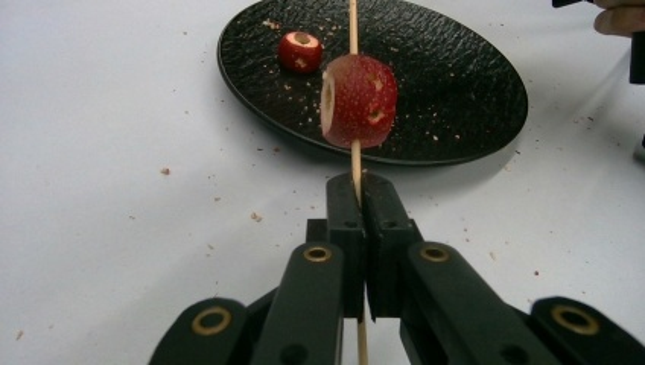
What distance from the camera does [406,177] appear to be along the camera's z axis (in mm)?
187

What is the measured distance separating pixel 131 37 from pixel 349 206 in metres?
0.244

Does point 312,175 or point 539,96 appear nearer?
point 312,175

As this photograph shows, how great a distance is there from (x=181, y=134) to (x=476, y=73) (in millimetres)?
209

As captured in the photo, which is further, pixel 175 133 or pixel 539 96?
pixel 539 96

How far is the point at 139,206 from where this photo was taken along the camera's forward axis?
0.154 metres

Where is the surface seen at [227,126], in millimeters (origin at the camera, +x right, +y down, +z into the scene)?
(-57, -33, 196)

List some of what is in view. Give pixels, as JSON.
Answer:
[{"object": "thin wooden skewer", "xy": [353, 155]}]

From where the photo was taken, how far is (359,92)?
0.083 meters

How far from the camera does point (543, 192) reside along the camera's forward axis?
19.4 centimetres

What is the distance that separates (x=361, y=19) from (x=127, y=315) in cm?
26.8

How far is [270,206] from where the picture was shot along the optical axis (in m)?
0.164

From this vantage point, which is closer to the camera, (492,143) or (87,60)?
(492,143)

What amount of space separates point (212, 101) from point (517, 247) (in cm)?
19.3

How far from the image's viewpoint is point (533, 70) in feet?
0.949

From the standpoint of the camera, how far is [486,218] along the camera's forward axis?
17.6cm

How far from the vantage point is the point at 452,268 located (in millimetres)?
65

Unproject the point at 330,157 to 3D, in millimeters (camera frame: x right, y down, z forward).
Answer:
(5, -15, 190)
